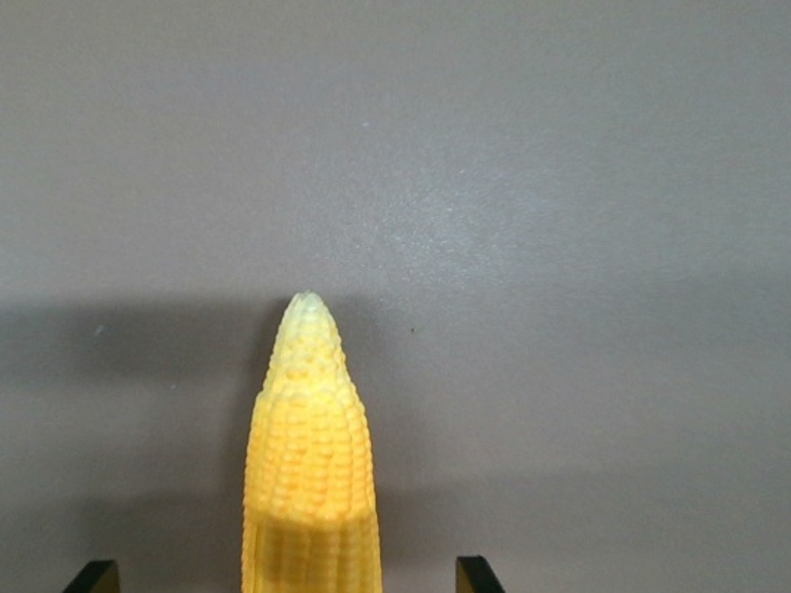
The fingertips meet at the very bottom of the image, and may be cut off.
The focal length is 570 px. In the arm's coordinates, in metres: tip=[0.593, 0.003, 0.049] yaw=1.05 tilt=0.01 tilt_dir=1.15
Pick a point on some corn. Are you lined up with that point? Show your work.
Corn: at (312, 577)
Going straight down, the gripper lands at: (289, 563)
Offset right in the image ≈ 0.006 m
Offset up in the image ≈ -0.005 m
Image right, in the arm's axes = (cos(yaw), sin(yaw)) = (cos(1.05), sin(1.05)) = (0.498, 0.867)
Image up, in the arm's axes = (-sin(yaw), cos(yaw)) = (-0.867, 0.498)
Move = offset right × image right + offset up × image up = 0.006 × (0.498, 0.867) + (-0.005) × (-0.867, 0.498) = (0.007, 0.003) m
Target = tip + move = (0.593, 0.003) + (0.007, 0.003) = (0.600, 0.006) m
Length of the move = √(0.007² + 0.003²) = 0.008 m
Lined up (within 0.02 m)? 0.008 < 0.02, so yes
